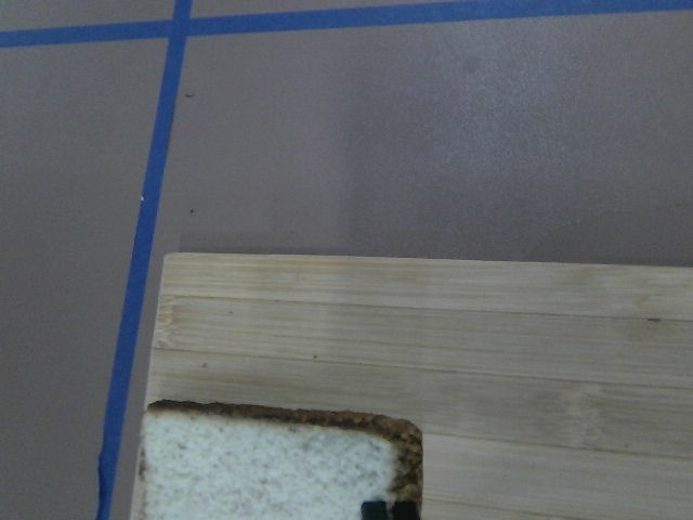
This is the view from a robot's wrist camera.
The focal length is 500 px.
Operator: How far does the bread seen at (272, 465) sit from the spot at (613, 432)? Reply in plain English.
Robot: As the crow flies, the spot at (613, 432) to the bread seen at (272, 465) is 11.7 centimeters.
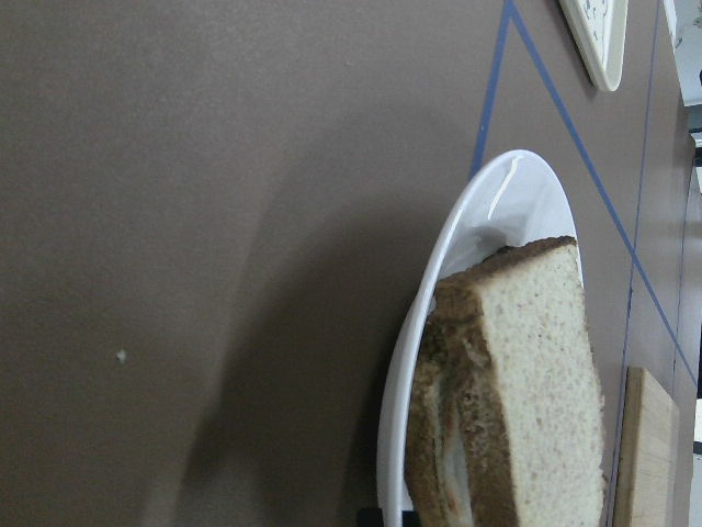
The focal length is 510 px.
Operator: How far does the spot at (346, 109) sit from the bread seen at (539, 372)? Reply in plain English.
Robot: As the crow flies, the bread seen at (539, 372) to the spot at (346, 109) is 12.0 centimeters.
